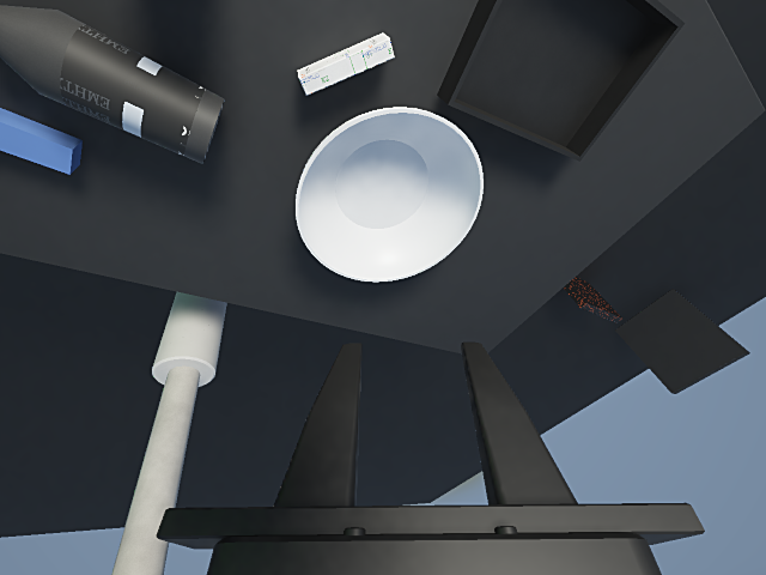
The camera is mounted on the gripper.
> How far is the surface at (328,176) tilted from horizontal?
37°.
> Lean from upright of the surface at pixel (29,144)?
90°.
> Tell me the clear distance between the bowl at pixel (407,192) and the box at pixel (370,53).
0.032 m.
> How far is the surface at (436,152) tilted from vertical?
51°.
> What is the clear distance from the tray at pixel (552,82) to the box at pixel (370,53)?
0.064 m.
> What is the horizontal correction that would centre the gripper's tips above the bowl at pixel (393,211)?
0.112 m.
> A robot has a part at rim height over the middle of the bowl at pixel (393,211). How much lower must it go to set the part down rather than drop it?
0.053 m.
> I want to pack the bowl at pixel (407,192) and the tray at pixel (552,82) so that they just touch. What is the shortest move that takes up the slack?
0.016 m.
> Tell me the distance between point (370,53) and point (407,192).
0.159 m.
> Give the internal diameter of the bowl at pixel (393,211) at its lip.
0.201 m.
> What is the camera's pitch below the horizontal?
45°.
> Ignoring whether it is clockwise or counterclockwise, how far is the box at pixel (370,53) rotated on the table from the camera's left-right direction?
18°.
